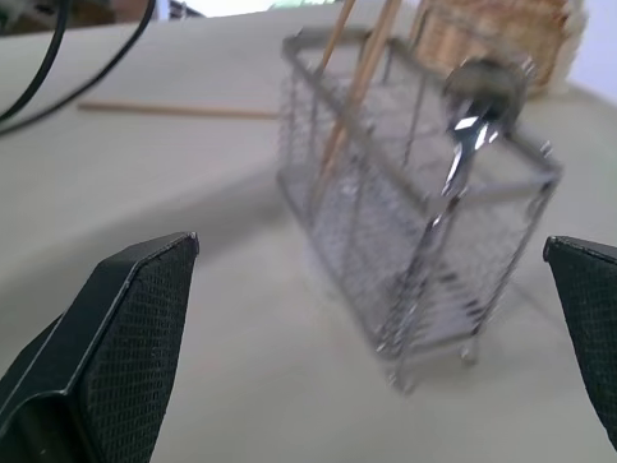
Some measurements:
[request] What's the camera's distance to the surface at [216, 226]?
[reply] Roughly 395 mm.
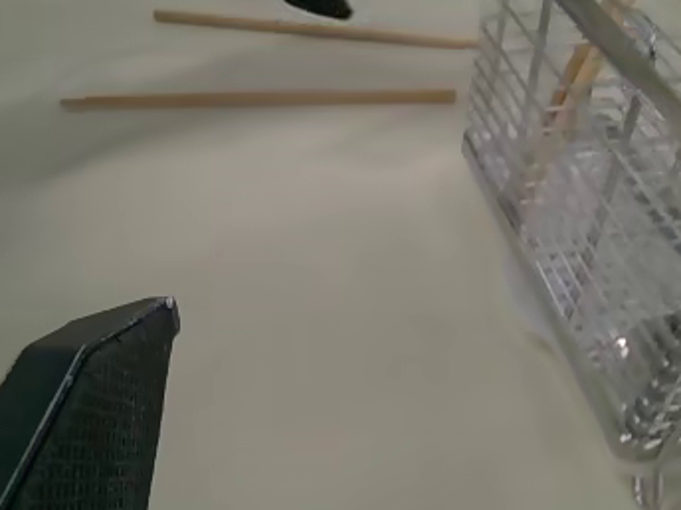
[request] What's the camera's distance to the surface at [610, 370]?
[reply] Roughly 274 mm.
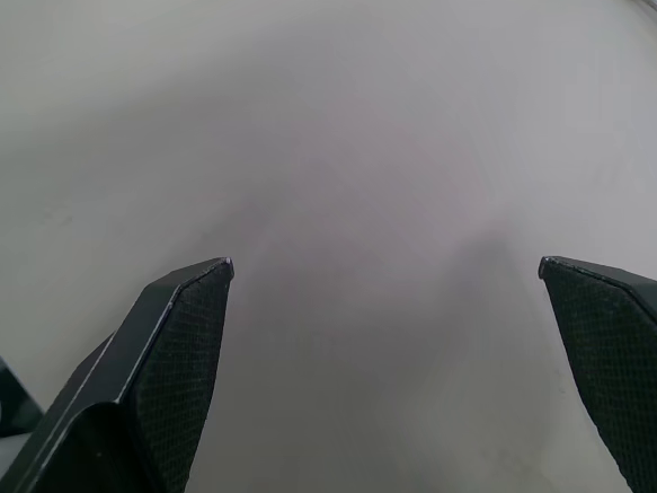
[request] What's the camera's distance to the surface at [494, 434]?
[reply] Roughly 93 mm.
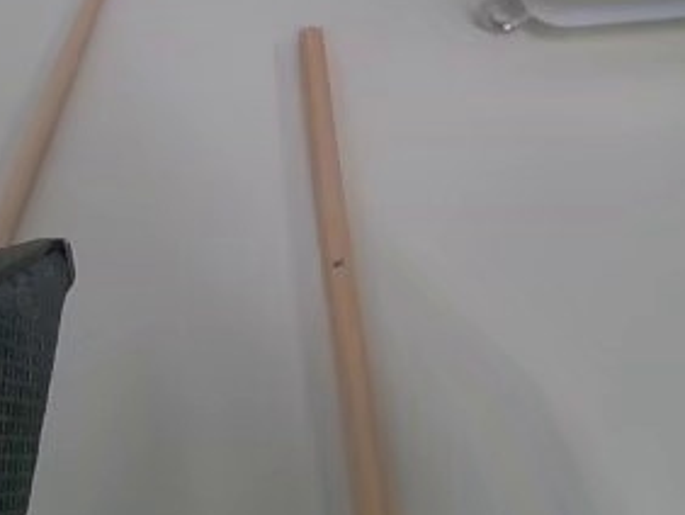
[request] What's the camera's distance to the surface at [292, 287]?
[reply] Roughly 214 mm.
